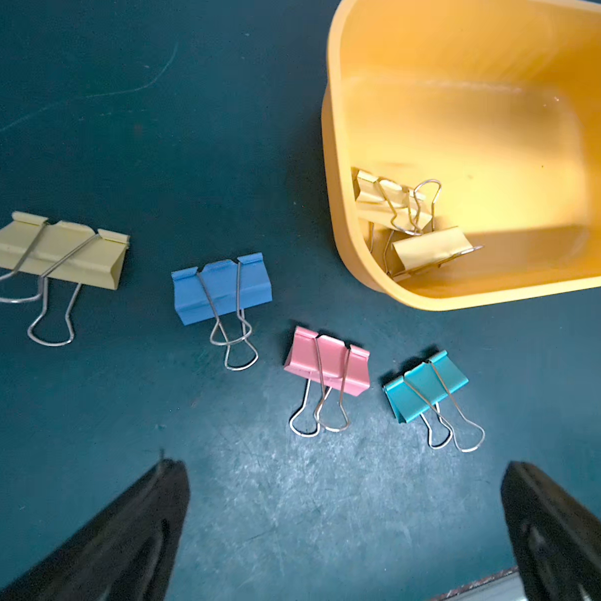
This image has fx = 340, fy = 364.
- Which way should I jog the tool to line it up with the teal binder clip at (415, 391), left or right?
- right
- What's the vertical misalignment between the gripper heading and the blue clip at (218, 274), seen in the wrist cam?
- 0.4 inches up
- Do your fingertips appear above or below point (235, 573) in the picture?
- above
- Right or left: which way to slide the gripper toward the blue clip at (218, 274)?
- left
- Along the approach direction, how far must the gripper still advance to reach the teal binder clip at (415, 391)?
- roughly 4.3 inches
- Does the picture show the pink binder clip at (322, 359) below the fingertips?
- no
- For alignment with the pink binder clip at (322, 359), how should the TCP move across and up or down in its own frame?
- 0.6 inches to the left, 1.5 inches down
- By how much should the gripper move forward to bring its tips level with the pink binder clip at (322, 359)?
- roughly 4.0 inches
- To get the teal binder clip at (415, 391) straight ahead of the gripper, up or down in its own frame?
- down
